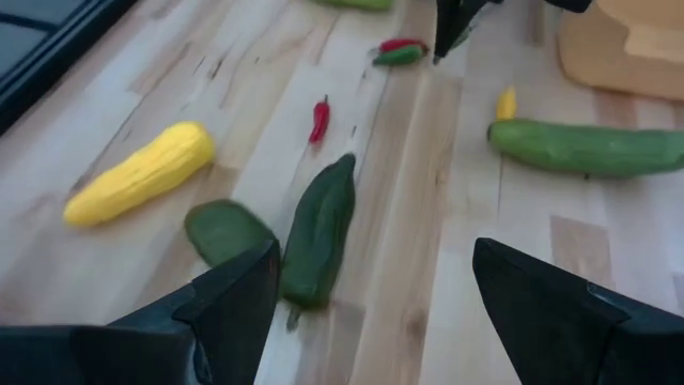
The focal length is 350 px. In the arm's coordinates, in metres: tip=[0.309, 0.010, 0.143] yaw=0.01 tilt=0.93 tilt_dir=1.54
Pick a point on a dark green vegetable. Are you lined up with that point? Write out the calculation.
Dark green vegetable: at (322, 229)
Going straight down, the gripper lands at: (350, 344)
Error right in the picture: about -0.021 m
Error up in the picture: about 0.071 m
Picture right, in the arm's axes = (cos(yaw), sin(yaw)) = (cos(0.01), sin(0.01)) = (1.000, 0.010)
Picture up, in the arm's axes = (-sin(yaw), cos(yaw)) = (-0.010, 1.000)
Move = error right * picture right + error up * picture up = -0.021 * (1.000, 0.010) + 0.071 * (-0.010, 1.000) = (-0.022, 0.071) m
Target = tip + move = (0.309, 0.010) + (-0.022, 0.071) = (0.287, 0.081) m
Distance to move = sqrt((-0.022)^2 + 0.071^2) = 0.074 m
Lined up (within 0.02 m)? 0.074 >= 0.02, so no
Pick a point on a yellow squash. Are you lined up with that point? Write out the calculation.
Yellow squash: at (140, 172)
Going straight down, the gripper lands at: (350, 344)
Error right in the picture: about -0.160 m
Error up in the picture: about 0.114 m
Picture right, in the arm's axes = (cos(yaw), sin(yaw)) = (cos(0.01), sin(0.01)) = (1.000, 0.010)
Picture up, in the arm's axes = (-sin(yaw), cos(yaw)) = (-0.010, 1.000)
Move = error right * picture right + error up * picture up = -0.160 * (1.000, 0.010) + 0.114 * (-0.010, 1.000) = (-0.161, 0.112) m
Target = tip + move = (0.309, 0.010) + (-0.161, 0.112) = (0.148, 0.122) m
Distance to move = sqrt((-0.161)^2 + 0.112^2) = 0.196 m
Lined up (within 0.02 m)? 0.196 >= 0.02, so no
